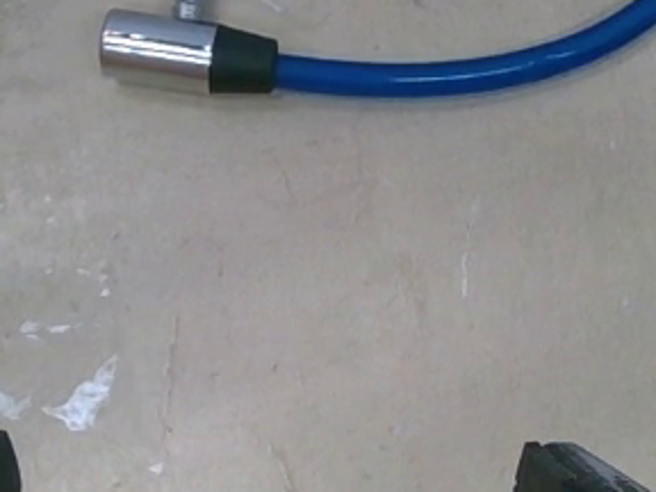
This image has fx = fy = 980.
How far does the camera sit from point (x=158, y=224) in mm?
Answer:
353 mm
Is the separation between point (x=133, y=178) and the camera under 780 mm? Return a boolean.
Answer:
True
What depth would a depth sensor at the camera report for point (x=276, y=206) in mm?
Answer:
354 mm
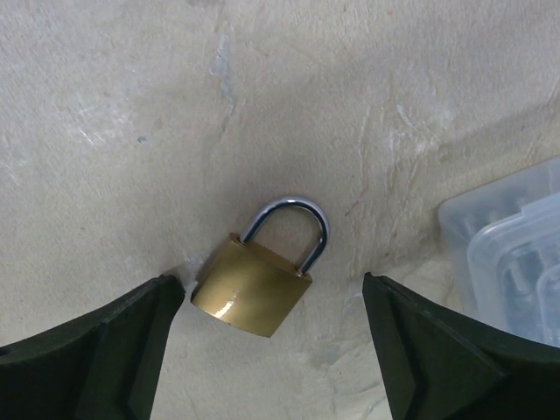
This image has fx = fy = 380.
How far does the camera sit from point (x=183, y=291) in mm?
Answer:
153 mm
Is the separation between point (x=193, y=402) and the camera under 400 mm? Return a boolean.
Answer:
True
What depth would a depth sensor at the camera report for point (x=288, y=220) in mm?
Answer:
146 mm
